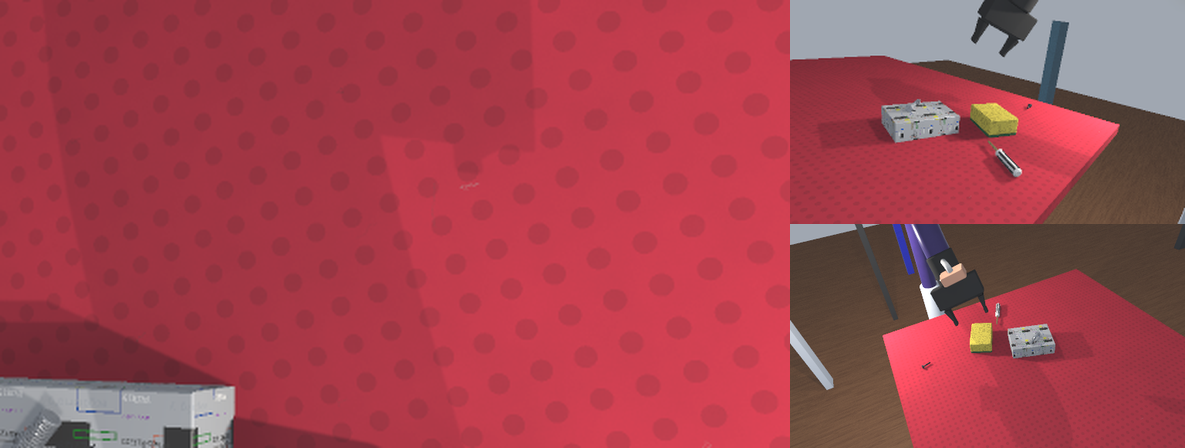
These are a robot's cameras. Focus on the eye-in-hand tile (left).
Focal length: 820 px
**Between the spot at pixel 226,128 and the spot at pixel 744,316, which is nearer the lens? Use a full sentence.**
Between the spot at pixel 744,316 and the spot at pixel 226,128, the one more in the foreground is the spot at pixel 744,316.

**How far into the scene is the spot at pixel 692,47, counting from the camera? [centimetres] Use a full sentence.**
The photo places the spot at pixel 692,47 at a depth of 32.0 cm.

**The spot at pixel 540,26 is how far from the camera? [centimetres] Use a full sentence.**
The camera sees the spot at pixel 540,26 at a depth of 33.2 cm.

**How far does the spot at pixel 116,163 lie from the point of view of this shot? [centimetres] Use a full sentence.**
The camera depth at the spot at pixel 116,163 is 36.2 cm.

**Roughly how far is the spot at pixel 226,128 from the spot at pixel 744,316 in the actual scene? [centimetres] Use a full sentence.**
distance from the spot at pixel 226,128 to the spot at pixel 744,316 is roughly 21.0 cm

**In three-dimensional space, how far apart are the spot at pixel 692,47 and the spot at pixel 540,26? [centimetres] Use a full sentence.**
The 3D distance between the spot at pixel 692,47 and the spot at pixel 540,26 comes to 5.2 cm.

